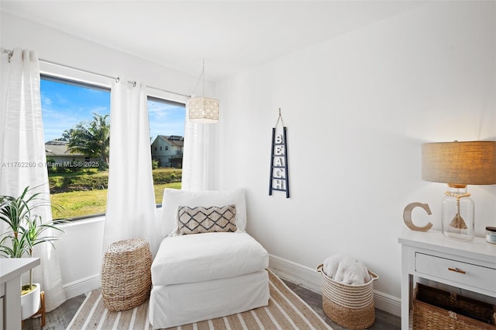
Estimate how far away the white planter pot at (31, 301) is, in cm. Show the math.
Edge pixels: (22, 286), (22, 320)
Actual span ≈ 23.4 cm
Span in the image = 320 − 286 = 34 px
Focal length ≈ 240 px
Distance = focal length × actual span ÷ span in the image = 240 × 23.4 ÷ 34 = 165.2 cm
